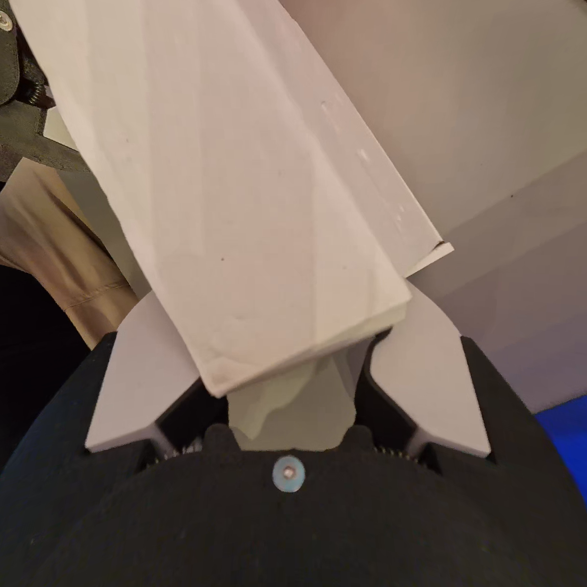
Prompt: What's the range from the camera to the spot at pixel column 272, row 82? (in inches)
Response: 2.4 in

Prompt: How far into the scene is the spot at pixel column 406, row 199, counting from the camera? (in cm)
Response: 17.8 cm

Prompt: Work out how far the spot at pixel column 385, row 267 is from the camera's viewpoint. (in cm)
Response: 6.1 cm

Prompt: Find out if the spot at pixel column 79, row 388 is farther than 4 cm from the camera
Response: yes

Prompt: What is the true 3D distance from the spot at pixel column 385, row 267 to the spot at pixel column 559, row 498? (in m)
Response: 0.053 m

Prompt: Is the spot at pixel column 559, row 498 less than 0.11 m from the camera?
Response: yes

